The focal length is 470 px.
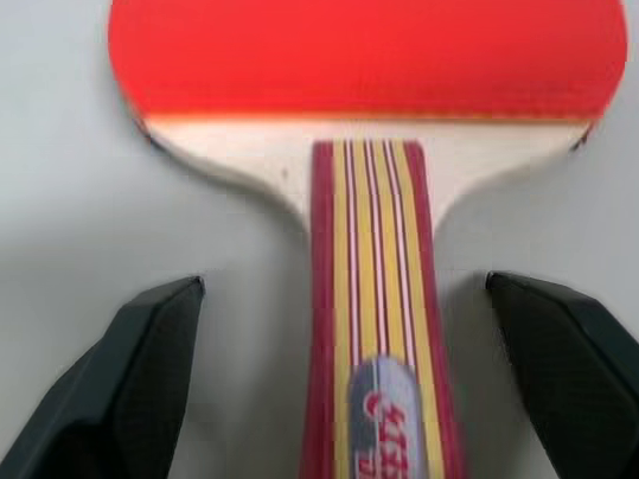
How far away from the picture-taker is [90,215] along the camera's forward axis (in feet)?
0.376

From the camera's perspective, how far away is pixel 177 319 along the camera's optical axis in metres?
0.082

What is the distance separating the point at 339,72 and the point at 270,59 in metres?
0.017

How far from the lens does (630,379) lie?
6.3cm

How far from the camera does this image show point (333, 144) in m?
0.105

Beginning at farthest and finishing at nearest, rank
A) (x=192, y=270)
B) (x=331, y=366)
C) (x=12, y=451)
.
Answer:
(x=192, y=270) → (x=331, y=366) → (x=12, y=451)

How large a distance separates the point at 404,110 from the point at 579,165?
0.052 m

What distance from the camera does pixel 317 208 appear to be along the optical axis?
97 mm

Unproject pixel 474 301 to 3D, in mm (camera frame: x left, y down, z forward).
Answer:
(-35, 14, 108)

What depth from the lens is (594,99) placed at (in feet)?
0.381

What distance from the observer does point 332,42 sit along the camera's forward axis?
120mm

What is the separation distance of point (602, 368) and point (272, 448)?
58mm

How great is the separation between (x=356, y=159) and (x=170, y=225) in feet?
0.160

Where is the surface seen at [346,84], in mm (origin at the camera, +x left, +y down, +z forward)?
(-7, -38, 116)

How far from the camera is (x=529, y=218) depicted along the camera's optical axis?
4.77 inches

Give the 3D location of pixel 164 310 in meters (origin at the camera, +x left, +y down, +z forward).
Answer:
(0.025, 0.012, 0.075)

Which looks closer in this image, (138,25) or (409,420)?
(409,420)

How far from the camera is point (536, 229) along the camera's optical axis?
0.120 meters

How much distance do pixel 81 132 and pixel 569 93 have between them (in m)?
0.125

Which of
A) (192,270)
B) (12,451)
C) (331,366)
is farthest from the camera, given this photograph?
(192,270)

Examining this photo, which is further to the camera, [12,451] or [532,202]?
[532,202]
